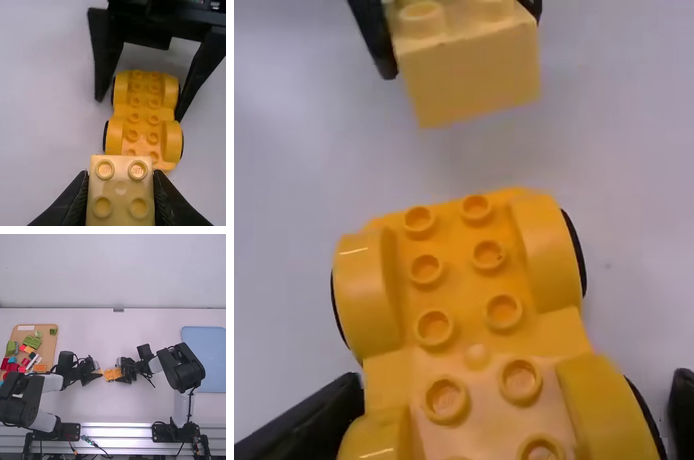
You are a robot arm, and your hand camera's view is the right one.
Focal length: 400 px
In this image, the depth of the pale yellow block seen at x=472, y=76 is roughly 94 mm.
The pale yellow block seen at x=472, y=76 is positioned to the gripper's left.
